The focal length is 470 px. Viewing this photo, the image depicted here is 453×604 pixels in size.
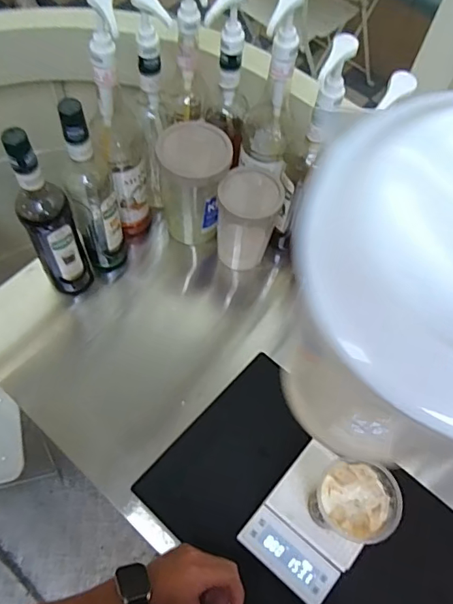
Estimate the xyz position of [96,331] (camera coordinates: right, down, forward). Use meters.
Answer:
(-0.285, 0.066, 1.012)

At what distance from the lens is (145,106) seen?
73.5 cm

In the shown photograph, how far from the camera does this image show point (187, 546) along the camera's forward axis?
22.31 inches

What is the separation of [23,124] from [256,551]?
90.1 centimetres

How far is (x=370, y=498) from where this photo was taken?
0.544 m

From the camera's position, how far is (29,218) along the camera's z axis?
640 millimetres

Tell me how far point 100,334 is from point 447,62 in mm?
779

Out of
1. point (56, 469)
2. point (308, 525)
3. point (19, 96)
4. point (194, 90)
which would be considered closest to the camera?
point (308, 525)

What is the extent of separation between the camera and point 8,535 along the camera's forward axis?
1313 mm

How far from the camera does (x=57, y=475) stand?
1.382 m

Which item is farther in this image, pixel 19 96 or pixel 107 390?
pixel 107 390

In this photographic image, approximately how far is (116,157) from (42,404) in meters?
0.460

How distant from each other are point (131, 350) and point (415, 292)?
0.974 meters

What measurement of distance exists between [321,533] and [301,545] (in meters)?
0.031

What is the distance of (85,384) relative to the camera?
962 mm

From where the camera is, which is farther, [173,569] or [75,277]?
[75,277]

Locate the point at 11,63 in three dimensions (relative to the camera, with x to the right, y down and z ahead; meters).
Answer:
(-0.380, -0.418, 0.834)

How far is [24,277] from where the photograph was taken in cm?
80.9

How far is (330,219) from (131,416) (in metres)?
0.932

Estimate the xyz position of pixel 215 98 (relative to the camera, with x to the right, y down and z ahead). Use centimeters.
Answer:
(-2.0, -33.3, 79.4)

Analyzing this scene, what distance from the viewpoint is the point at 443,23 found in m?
0.552

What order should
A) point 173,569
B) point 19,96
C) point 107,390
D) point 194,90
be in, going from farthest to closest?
point 107,390 > point 19,96 > point 194,90 > point 173,569
